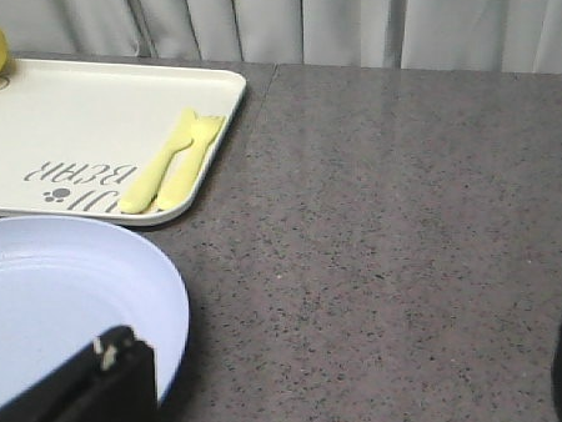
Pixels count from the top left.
The plate at pixel <34, 286>: left or right of the hand? Tell me briefly. From what I can see, left.
How far is the plate at pixel <34, 286> in front of your fingers, counting only the gripper's forward direction (centimeters)? Tell me briefly. 24.7 cm from the fingertips.
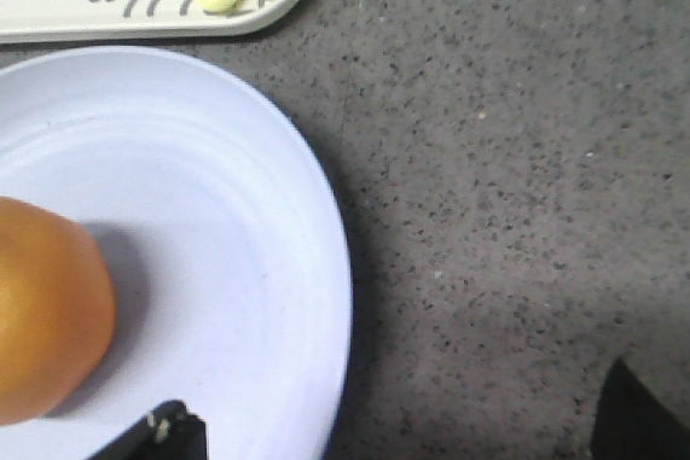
The plate at pixel <202, 196>: left or right of the hand? Tell me briefly. From what I can see, left.
How far is the plate at pixel <202, 196> in front of your fingers, counting only the gripper's forward direction (centimeters)? Tell me briefly. 12.8 cm from the fingertips.
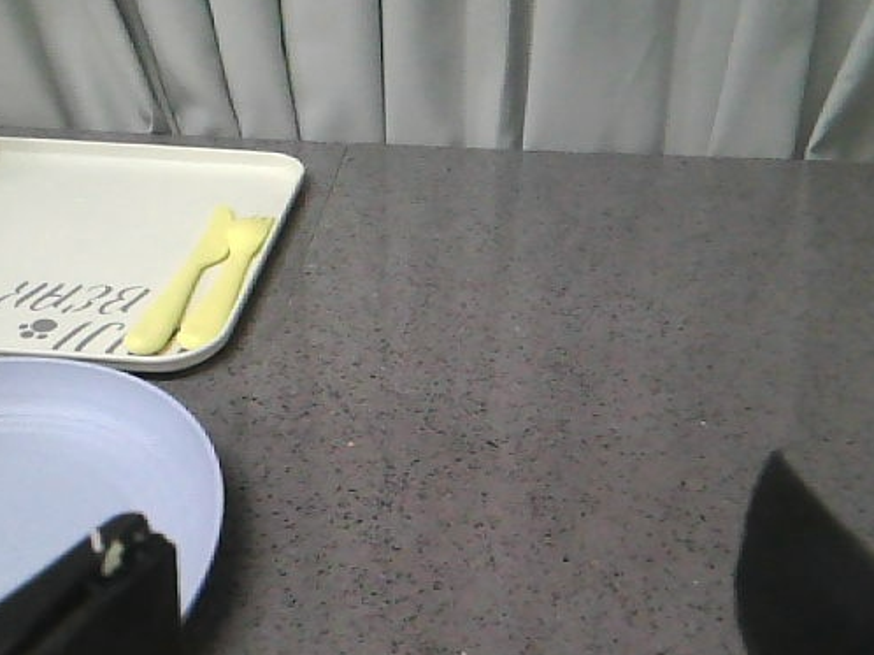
The plate at pixel <7, 455>: left or right of the hand? Tell me briefly. From what I can see, left.
How far is the plate at pixel <7, 455> in front of your fingers, counting only the gripper's forward direction (centimeters)? Tell me briefly. 24.7 cm from the fingertips.
